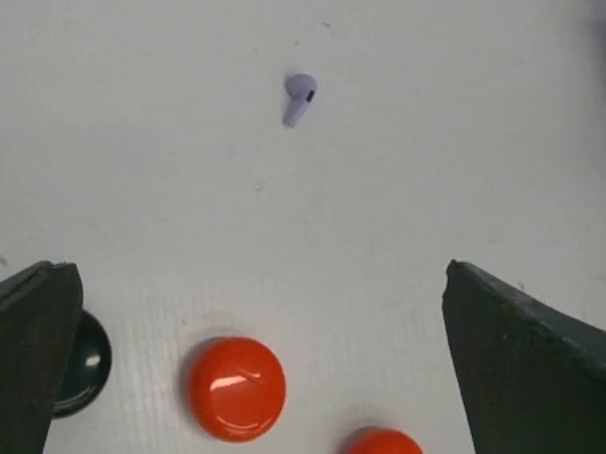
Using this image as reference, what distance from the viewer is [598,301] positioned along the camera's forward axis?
0.463 m

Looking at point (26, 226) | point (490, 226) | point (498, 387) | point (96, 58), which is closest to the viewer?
point (498, 387)

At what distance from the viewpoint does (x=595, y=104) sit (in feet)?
1.665

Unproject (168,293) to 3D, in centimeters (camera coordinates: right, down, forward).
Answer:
(-6.6, 3.2, 30.7)

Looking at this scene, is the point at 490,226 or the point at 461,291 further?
the point at 490,226

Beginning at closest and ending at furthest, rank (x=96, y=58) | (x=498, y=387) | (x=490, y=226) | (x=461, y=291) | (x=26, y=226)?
1. (x=498, y=387)
2. (x=461, y=291)
3. (x=26, y=226)
4. (x=96, y=58)
5. (x=490, y=226)

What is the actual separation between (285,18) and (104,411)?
9.55 inches

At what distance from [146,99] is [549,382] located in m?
0.268

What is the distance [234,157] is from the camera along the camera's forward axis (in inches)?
13.34

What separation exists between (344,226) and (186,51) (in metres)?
0.133

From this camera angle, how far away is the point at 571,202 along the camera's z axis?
0.470 m

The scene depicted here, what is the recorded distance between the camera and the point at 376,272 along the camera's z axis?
0.371 meters

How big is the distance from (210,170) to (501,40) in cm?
26.2

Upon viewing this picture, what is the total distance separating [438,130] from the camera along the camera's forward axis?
16.46 inches

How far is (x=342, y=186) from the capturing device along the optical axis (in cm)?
37.1

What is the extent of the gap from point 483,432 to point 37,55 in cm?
26.7

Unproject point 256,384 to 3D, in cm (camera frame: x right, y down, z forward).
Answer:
(-2.3, 7.5, 30.2)

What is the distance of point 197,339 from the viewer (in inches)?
12.21

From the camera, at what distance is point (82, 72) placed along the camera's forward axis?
0.998ft

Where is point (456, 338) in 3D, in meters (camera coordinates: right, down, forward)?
(0.033, 0.024, 0.141)

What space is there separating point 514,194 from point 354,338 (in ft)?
0.551

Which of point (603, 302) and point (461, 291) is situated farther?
point (603, 302)

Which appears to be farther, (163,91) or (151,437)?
(163,91)
